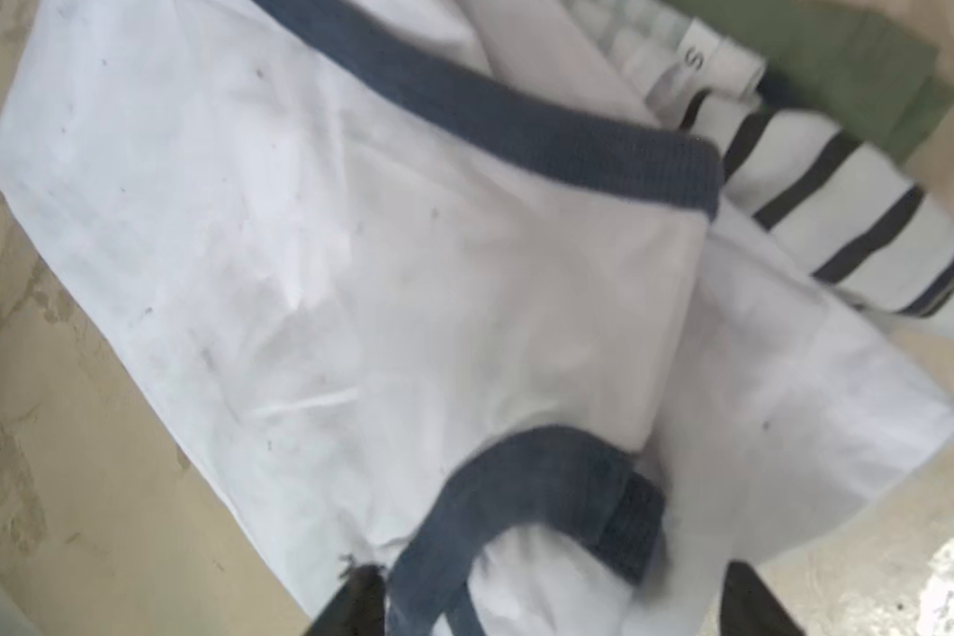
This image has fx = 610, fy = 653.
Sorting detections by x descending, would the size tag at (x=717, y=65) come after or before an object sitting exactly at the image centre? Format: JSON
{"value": "before"}
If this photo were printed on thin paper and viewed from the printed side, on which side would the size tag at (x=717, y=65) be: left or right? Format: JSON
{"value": "right"}
